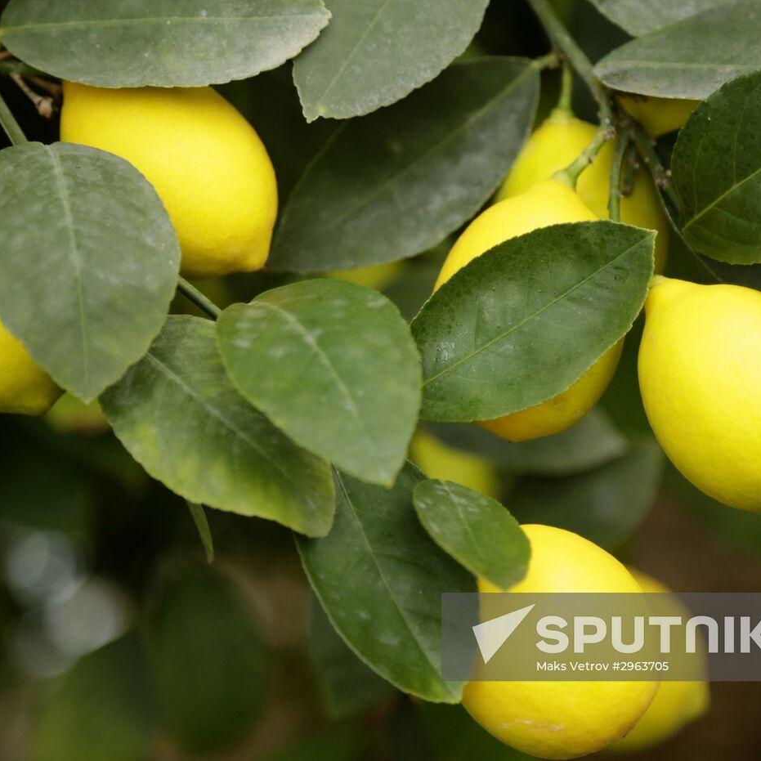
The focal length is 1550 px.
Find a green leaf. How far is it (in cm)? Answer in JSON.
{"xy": [409, 170], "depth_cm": 52.5}
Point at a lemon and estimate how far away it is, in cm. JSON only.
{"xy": [500, 231], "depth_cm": 46.2}
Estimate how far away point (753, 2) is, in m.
0.49
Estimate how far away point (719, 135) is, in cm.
46.0
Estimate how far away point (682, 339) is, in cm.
44.5
